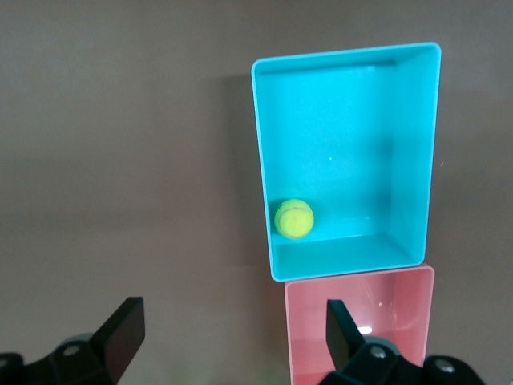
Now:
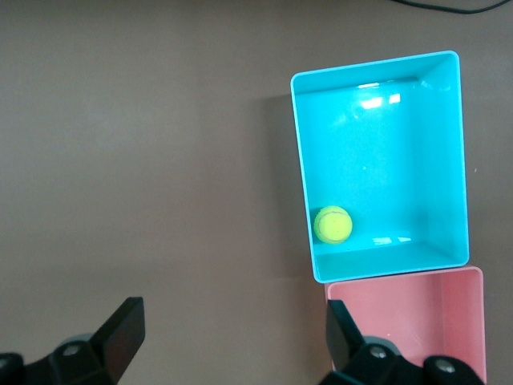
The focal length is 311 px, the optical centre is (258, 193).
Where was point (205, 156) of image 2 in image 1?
[157, 141]
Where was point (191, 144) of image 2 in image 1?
[139, 127]
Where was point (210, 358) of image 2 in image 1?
[169, 339]
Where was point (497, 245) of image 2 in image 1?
[452, 236]
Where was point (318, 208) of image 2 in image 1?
[280, 201]
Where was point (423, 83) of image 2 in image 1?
[401, 69]
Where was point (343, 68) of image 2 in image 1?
[312, 56]
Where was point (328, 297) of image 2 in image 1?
[284, 293]
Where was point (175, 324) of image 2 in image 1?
hidden
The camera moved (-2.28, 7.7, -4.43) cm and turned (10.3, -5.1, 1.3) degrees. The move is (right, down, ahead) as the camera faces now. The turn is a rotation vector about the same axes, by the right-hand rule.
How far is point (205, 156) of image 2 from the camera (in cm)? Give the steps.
In image 1: (157, 141)
Lens distortion: small
With the camera's turn undone = (157, 141) rotated by (-10.3, 5.1, -1.3) degrees = (187, 200)
Disparity in y = 200 - 156 = 44 px
Pixels from centre = 200 - 193 = 7 px
Depth = (focal length × move down - pixels from centre × move ahead) / disparity = (311 × 7.7 - 7 × (-4.43)) / 44 = (2394.7 - (-31.01)) / 44 = 2425.71 / 44 = 55.1 cm
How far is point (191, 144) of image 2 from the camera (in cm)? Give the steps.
In image 1: (139, 127)
Lens distortion: small
With the camera's turn undone = (139, 127) rotated by (-10.3, 5.1, -1.3) degrees = (171, 187)
Disparity in y = 187 - 144 = 43 px
Pixels from centre = 187 - 193 = -6 px
Depth = (focal length × move down - pixels from centre × move ahead) / disparity = (311 × 7.7 - (-6) × (-4.43)) / 43 = (2394.7 - 26.58) / 43 = 2368.12 / 43 = 55.1 cm
